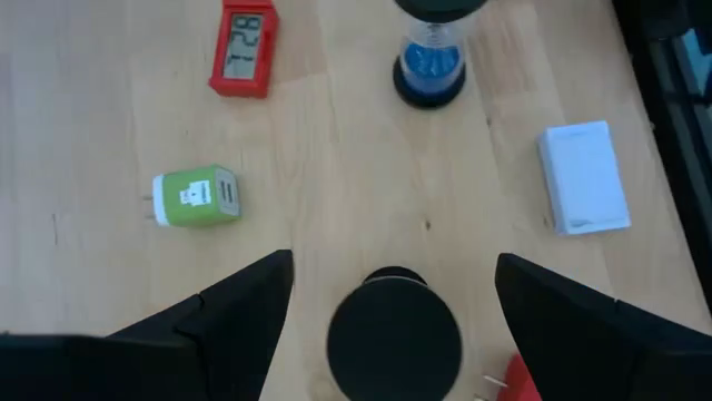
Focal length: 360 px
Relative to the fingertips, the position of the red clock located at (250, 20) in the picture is higher.
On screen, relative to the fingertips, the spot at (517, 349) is lower.
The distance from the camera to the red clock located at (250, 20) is 9.4 inches.
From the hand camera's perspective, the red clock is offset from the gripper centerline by 3.5 inches up.
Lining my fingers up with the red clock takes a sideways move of 3.3 inches to the left.
